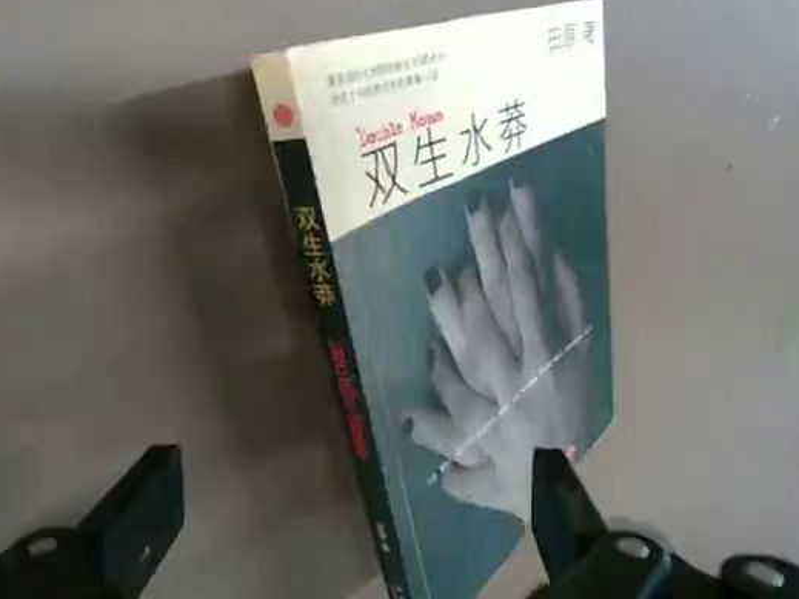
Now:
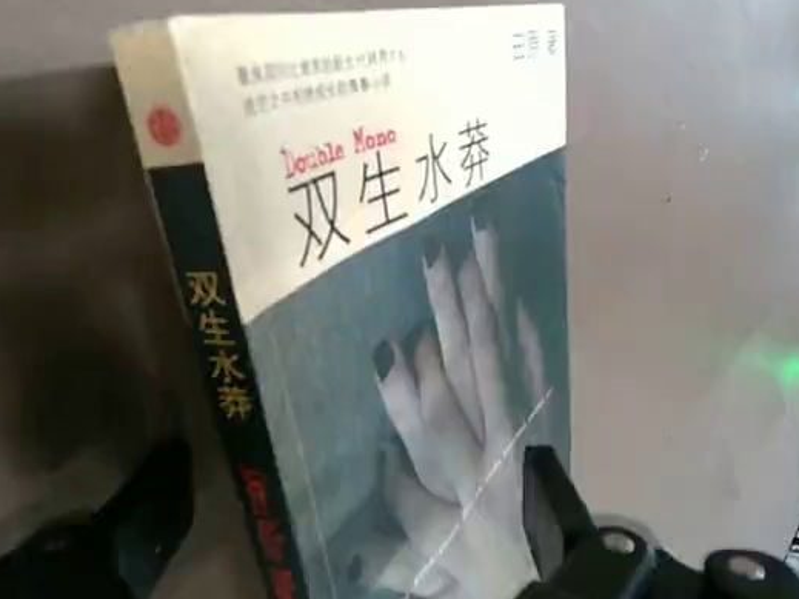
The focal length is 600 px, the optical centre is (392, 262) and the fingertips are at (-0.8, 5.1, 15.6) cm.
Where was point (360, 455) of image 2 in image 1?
[413, 345]
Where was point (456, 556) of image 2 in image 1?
[493, 442]
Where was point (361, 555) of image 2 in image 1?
[412, 418]
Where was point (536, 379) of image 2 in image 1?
[574, 316]
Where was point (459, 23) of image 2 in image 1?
[498, 26]
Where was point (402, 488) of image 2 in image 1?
[447, 379]
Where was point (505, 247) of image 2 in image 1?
[543, 203]
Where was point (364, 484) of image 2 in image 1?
[416, 367]
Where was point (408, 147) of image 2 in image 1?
[453, 123]
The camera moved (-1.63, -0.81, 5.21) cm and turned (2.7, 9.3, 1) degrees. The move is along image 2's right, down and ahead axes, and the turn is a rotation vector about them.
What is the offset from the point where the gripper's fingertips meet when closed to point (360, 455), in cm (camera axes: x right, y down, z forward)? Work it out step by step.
Same point in image 1: (413, 345)
Lens distortion: small
Without the rotation = (413, 345) rotated by (-2.7, -9.3, -1) degrees = (317, 375)
Parallax in y = 375 − 455 = -80 px
Pixels from centre = 375 − 262 = 113 px
Depth = (focal length × move down − pixels from centre × move ahead) ÷ parallax = (600 × (-0.81) − 113 × 5.21) ÷ (-80) = (-486 − 588.73) ÷ (-80) = -1074.73 ÷ (-80) = 13.4 cm
Right of the camera = (x − centre x) × depth ÷ focal length = (360 − 392) × 13.4 ÷ 600 = -0.7 cm
Down from the camera = (y − centre y) × depth ÷ focal length = (455 − 262) × 13.4 ÷ 600 = 4.3 cm
Offset = (right, down, depth) − fingertips = (-0.7, 4.3, 13.4) − (-0.8, 5.1, 15.6) = (0.1, -0.8, -2.2) cm
Is that point where the fingertips would close? yes
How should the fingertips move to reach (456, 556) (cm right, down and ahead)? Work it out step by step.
Same point in image 1: (493, 442)
Lens distortion: small
Without the rotation = (493, 442) rotated by (-2.7, -9.3, -1) degrees = (399, 470)
Parallax in y = 470 − 556 = -86 px
Pixels from centre = 470 − 262 = 208 px
Depth = (focal length × move down − pixels from centre × move ahead) ÷ parallax = (600 × (-0.81) − 208 × 5.21) ÷ (-86) = (-486 − 1083.68) ÷ (-86) = -1569.68 ÷ (-86) = 18.3 cm
Right of the camera = (x − centre x) × depth ÷ focal length = (456 − 392) × 18.3 ÷ 600 = 2.0 cm
Down from the camera = (y − centre y) × depth ÷ focal length = (556 − 262) × 18.3 ÷ 600 = 9.0 cm
Offset = (right, down, depth) − fingertips = (2.0, 9.0, 18.3) − (-0.8, 5.1, 15.6) = (2.8, 3.9, 2.7) cm
Is that point where the fingertips would close? no
